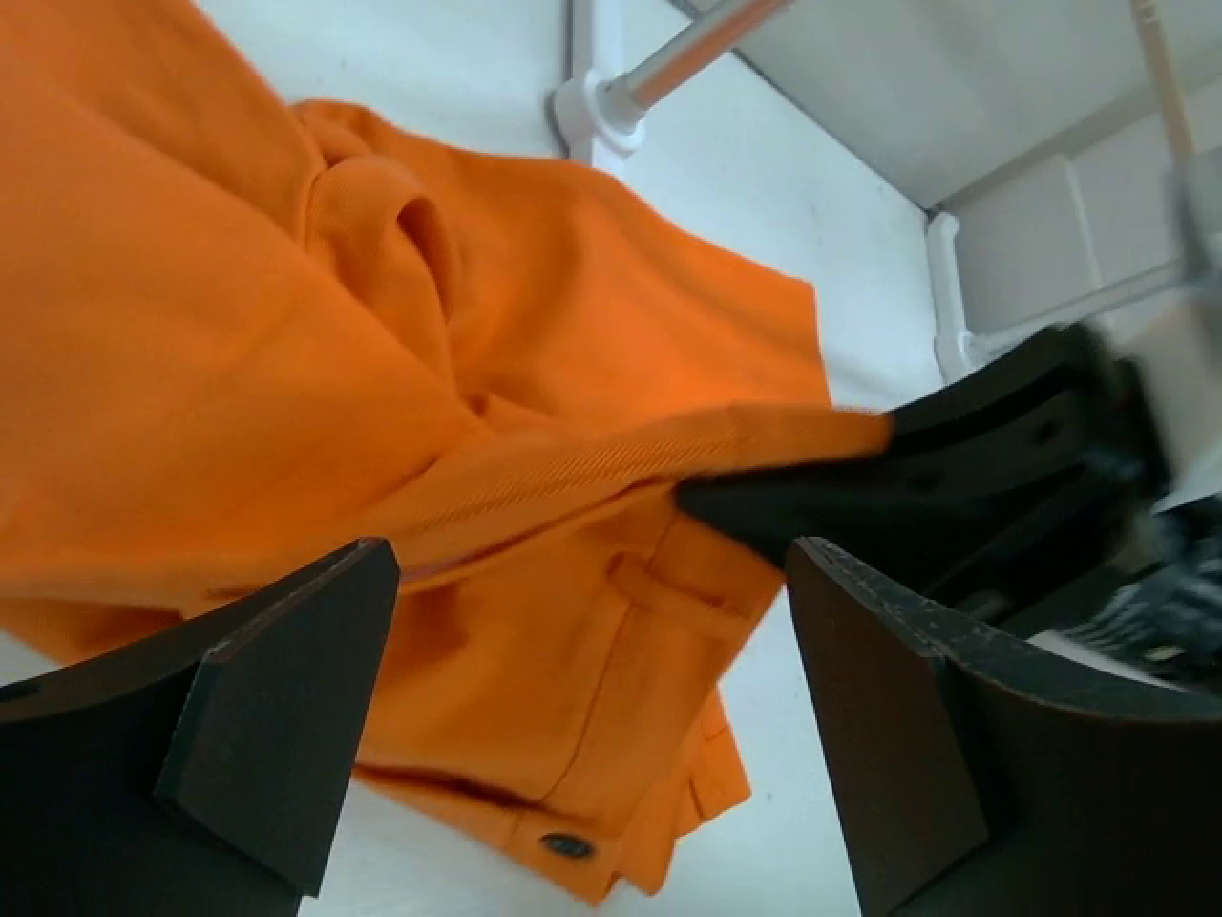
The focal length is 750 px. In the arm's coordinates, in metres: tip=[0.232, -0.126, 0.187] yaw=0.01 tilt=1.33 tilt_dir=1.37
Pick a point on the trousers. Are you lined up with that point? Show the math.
Trousers: pixel (382, 383)
Going straight down, the gripper lands at: (276, 645)
Offset right in the image ≈ -0.001 m
Offset up in the image ≈ 0.080 m
Image right, in the arm's axes = (cos(yaw), sin(yaw)) = (cos(0.01), sin(0.01)) = (1.000, 0.010)
Image up, in the arm's axes = (-sin(yaw), cos(yaw)) = (-0.010, 1.000)
Move = offset right × image right + offset up × image up = -0.001 × (1.000, 0.010) + 0.080 × (-0.010, 1.000) = (-0.002, 0.080) m
Target = tip + move = (0.232, -0.126) + (-0.002, 0.080) = (0.230, -0.046) m
Length of the move = √((-0.002)² + 0.080²) = 0.080 m
Lined up (within 0.02 m)? 0.080 ≥ 0.02, so no
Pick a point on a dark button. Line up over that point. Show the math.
Dark button: pixel (564, 843)
Going straight down, the gripper lands at: (276, 645)
Offset right in the image ≈ 0.104 m
Offset up in the image ≈ -0.071 m
Image right, in the arm's axes = (cos(yaw), sin(yaw)) = (cos(0.01), sin(0.01)) = (1.000, 0.010)
Image up, in the arm's axes = (-sin(yaw), cos(yaw)) = (-0.010, 1.000)
Move = offset right × image right + offset up × image up = 0.104 × (1.000, 0.010) + (-0.071) × (-0.010, 1.000) = (0.105, -0.070) m
Target = tip + move = (0.232, -0.126) + (0.105, -0.070) = (0.337, -0.196) m
Length of the move = √(0.105² + (-0.070)²) = 0.126 m
Lined up already (within 0.02 m)? 0.126 ≥ 0.02, so no
